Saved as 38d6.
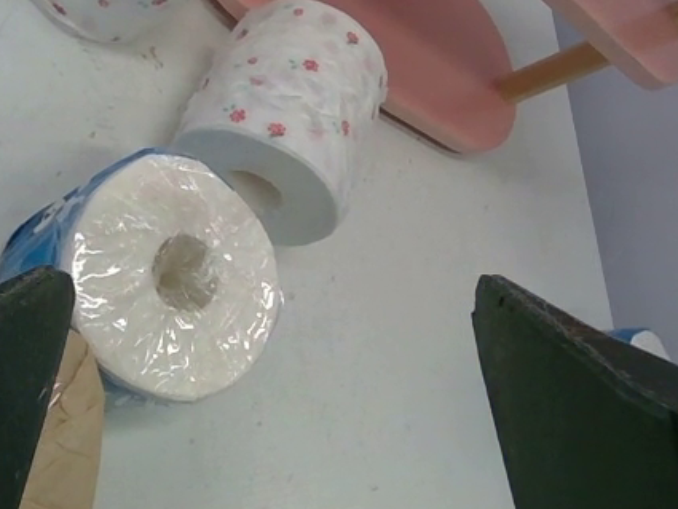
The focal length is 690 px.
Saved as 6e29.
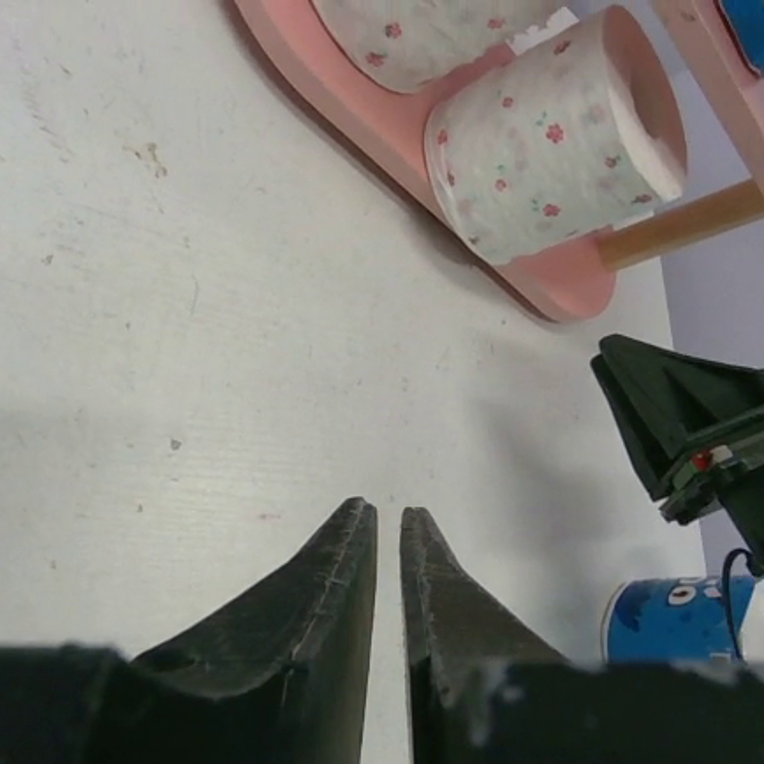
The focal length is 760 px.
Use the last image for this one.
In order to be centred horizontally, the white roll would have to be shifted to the left.
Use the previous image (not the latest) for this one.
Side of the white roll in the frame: left.
